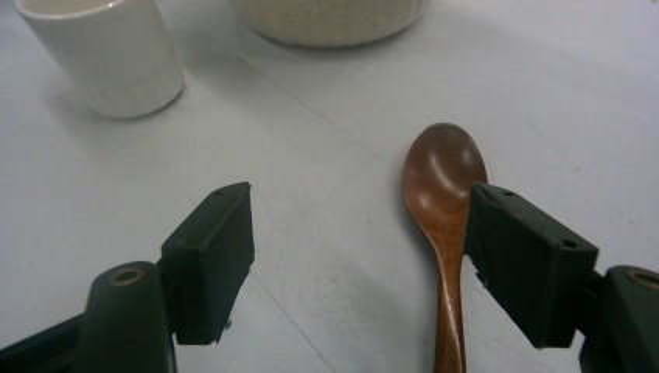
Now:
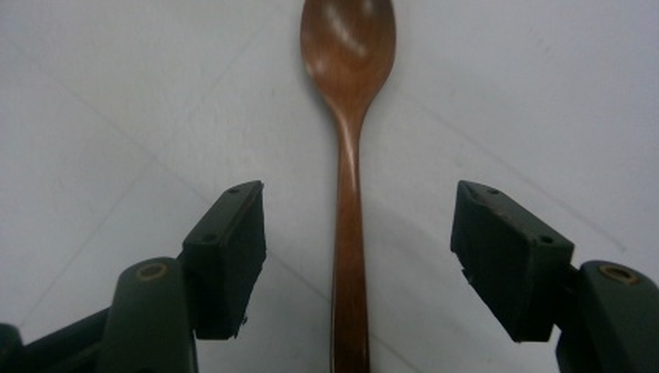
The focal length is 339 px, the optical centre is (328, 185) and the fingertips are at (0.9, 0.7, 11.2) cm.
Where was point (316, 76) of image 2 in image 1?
[415, 212]
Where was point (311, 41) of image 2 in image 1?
[414, 181]
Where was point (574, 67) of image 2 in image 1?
out of view
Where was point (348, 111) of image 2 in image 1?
[446, 246]
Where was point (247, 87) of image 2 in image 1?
[345, 214]
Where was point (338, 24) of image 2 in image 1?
[440, 170]
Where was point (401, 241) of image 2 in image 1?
out of view
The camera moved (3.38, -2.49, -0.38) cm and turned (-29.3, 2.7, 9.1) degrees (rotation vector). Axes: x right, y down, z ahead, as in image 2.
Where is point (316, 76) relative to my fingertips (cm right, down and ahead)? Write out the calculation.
Same point in image 1: (415, 212)
Lens distortion: small
Corrected for the turn = (415, 212) rotated by (29.3, -2.7, -9.1) degrees = (395, 15)
Disparity in x = 395 - 316 = 79 px
Pixels from centre = 395 - 328 = 67 px
Depth = (focal length * move right - pixels from centre * move ahead) / disparity = (339 * 3.38 - 67 * (-0.38)) / 79 = (1145.82 - (-25.46)) / 79 = 1171.28 / 79 = 14.8 cm
Right of the camera = (x - centre x) * depth / focal length = (316 - 328) * 14.8 / 339 = -0.5 cm
Down from the camera = (y - centre y) * depth / focal length = (76 - 185) * 14.8 / 339 = -4.8 cm
From the fingertips = (right, down, depth) - fingertips = (-0.5, -4.8, 14.8) - (0.9, 0.7, 11.2) = (-1.4, -5.5, 3.6) cm
If I closed now, would that point be between the fingertips? no
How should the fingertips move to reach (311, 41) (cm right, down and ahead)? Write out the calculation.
Same point in image 1: (414, 181)
Lens distortion: small
Corrected for the turn = (414, 181) rotated by (29.3, -2.7, -9.1) degrees = (392, -24)
Disparity in x = 392 - 311 = 81 px
Pixels from centre = 392 - 328 = 64 px
Depth = (focal length * move right - pixels from centre * move ahead) / disparity = (339 * 3.38 - 64 * (-0.38)) / 81 = (1145.82 - (-24.32)) / 81 = 1170.14 / 81 = 14.4 cm
Right of the camera = (x - centre x) * depth / focal length = (311 - 328) * 14.4 / 339 = -0.7 cm
Down from the camera = (y - centre y) * depth / focal length = (41 - 185) * 14.4 / 339 = -6.1 cm
From the fingertips = (right, down, depth) - fingertips = (-0.7, -6.1, 14.4) - (0.9, 0.7, 11.2) = (-1.6, -6.8, 3.2) cm
If I closed now, would that point be between the fingertips? no
